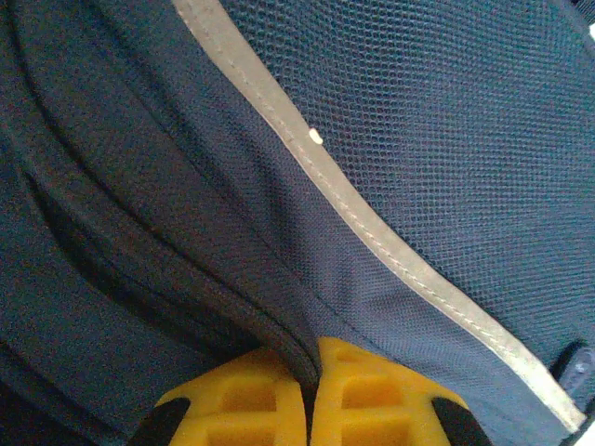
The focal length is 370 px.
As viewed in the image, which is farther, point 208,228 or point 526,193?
point 526,193

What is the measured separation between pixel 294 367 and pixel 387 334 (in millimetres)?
41

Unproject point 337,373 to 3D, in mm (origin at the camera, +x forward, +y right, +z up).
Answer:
(73, 8, -29)

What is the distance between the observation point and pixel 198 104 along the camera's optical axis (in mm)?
76

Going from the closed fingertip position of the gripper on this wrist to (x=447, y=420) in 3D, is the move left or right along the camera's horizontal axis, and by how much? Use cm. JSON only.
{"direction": "right", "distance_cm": 2.3}

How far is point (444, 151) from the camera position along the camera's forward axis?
95 millimetres

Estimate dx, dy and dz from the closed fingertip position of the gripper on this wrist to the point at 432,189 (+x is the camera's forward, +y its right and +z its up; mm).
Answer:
(1, 34, 43)

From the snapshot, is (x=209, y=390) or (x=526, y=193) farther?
(x=526, y=193)

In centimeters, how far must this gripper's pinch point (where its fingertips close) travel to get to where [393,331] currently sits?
2.8

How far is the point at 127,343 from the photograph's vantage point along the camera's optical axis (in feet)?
0.27

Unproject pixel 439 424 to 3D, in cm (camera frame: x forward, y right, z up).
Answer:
(5.7, 2.2, -3.1)

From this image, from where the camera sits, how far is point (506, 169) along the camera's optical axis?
0.10m

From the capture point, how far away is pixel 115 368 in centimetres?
8.3

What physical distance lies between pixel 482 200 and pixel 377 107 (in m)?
0.04

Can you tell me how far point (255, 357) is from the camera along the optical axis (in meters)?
0.08

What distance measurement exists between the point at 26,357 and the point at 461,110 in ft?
0.39

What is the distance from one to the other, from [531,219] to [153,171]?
104 mm

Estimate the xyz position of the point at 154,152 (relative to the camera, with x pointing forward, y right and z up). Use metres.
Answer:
(0.074, -0.029, 0.015)

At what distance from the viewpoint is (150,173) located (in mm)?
73

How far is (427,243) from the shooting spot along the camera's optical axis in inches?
3.84

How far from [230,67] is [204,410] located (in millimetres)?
66

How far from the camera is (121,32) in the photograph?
7.0cm

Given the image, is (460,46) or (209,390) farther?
(460,46)
